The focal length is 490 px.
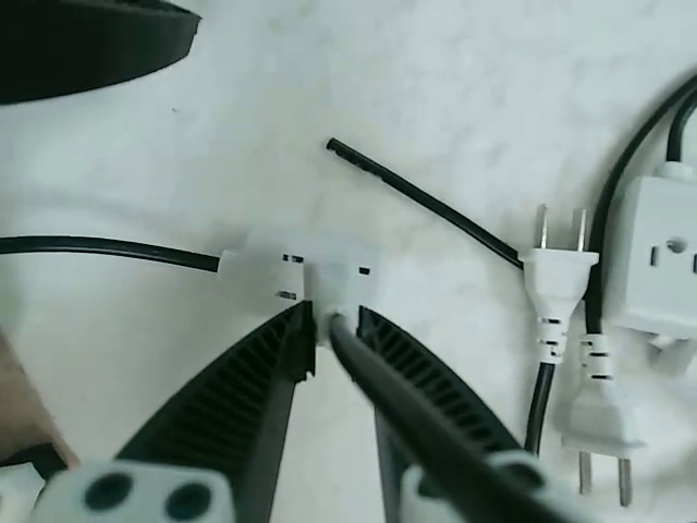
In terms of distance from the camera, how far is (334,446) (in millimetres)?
175

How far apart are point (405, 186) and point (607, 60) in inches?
3.62

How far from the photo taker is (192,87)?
18.9 cm

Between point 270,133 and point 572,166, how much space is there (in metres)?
0.113

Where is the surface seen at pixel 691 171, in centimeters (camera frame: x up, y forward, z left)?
(2.8, 16.7, -11.7)

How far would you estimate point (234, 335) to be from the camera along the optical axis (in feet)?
0.588

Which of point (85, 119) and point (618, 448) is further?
point (85, 119)

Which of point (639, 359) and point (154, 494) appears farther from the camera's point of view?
point (639, 359)

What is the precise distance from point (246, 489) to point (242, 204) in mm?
122

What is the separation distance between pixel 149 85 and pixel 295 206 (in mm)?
73

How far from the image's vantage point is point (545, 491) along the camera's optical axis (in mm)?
72

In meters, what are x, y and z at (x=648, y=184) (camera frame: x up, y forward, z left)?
(0.022, 0.160, -0.099)

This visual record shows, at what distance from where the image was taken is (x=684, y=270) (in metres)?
0.153

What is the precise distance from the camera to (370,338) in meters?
0.121

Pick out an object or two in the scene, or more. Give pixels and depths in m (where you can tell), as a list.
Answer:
- white two-prong plug [340, 286]
- small white outlet socket [267, 274]: 0.172 m

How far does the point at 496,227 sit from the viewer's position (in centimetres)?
18.2

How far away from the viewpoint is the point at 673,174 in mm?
167
